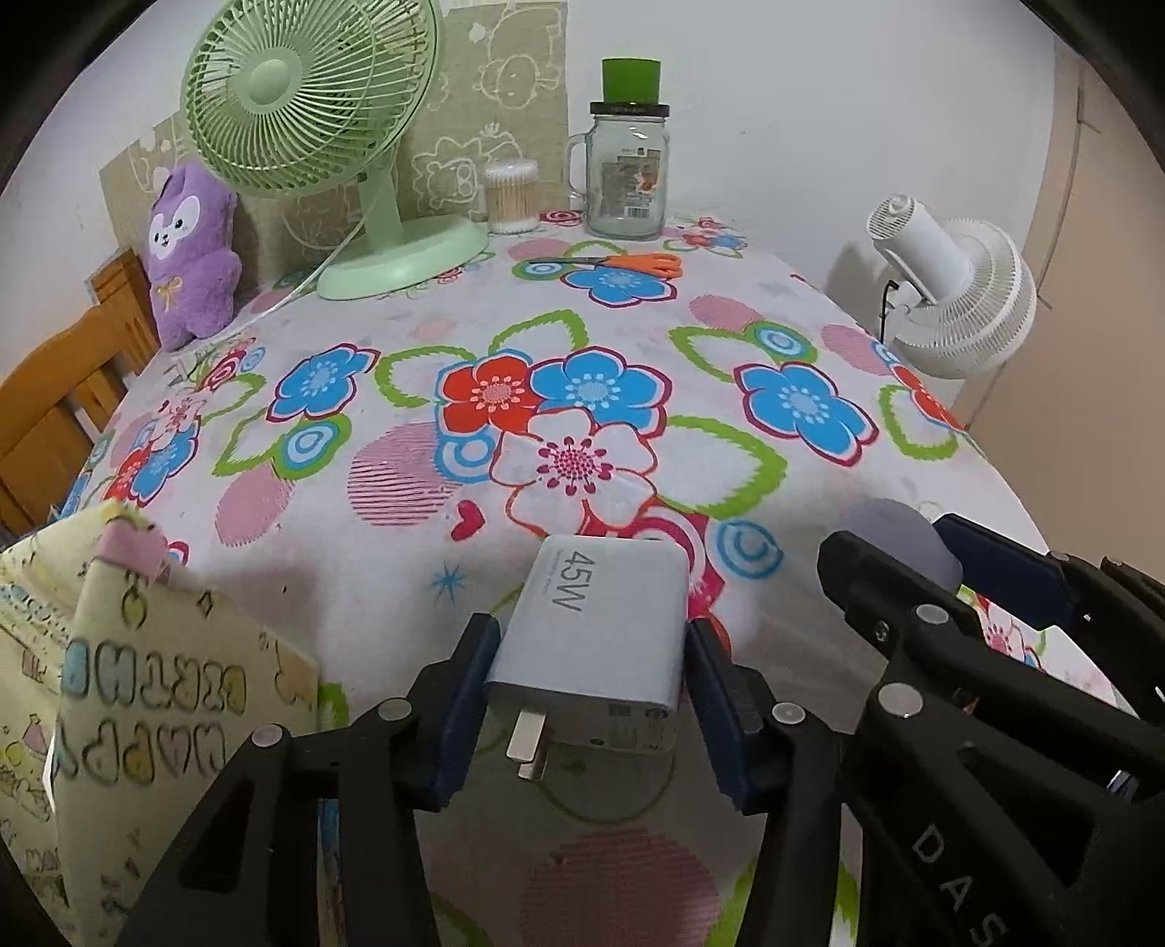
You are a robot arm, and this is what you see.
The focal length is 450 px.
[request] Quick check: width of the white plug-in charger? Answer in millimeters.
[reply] 43 millimeters
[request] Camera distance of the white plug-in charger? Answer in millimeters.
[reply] 98 millimeters
